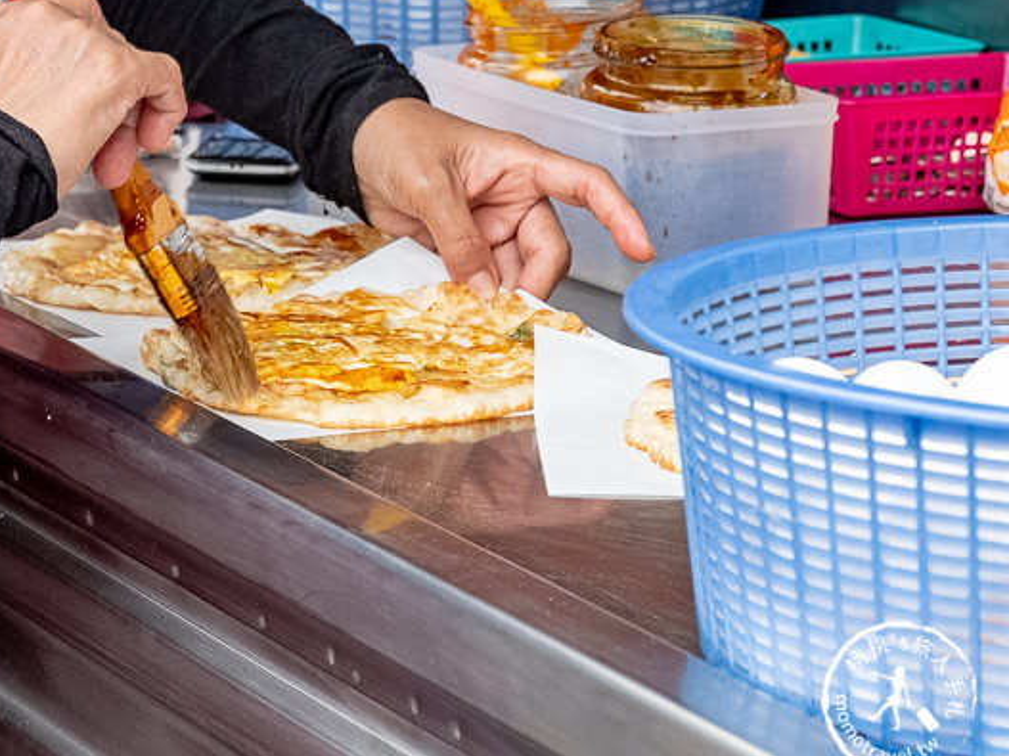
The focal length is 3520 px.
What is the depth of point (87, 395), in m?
1.602
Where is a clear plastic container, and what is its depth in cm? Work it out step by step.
Location: (661, 161)
Edges: (431, 100), (826, 196)
Size in the image = √((826 − 431)² + (196 − 100)²) = 406 px
Real size ≈ 20.1 cm
Depth = focal length × real size ÷ size in the image = 3520 × 20.1 ÷ 406 = 174.3 cm
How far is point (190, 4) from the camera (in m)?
1.862
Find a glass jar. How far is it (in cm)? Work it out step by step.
Location: (688, 64)
Edges: (590, 69), (782, 62)
Size in the image = √((782 − 590)² + (69 − 62)²) = 192 px
Real size ≈ 9.6 cm
Depth = focal length × real size ÷ size in the image = 3520 × 9.6 ÷ 192 = 176.0 cm
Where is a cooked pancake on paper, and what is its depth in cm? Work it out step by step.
Location: (378, 358)
Edges: (148, 366), (581, 332)
Size in the image = √((581 − 148)² + (366 − 332)²) = 434 px
Real size ≈ 20.1 cm
Depth = focal length × real size ÷ size in the image = 3520 × 20.1 ÷ 434 = 163.0 cm
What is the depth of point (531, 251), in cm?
170.6
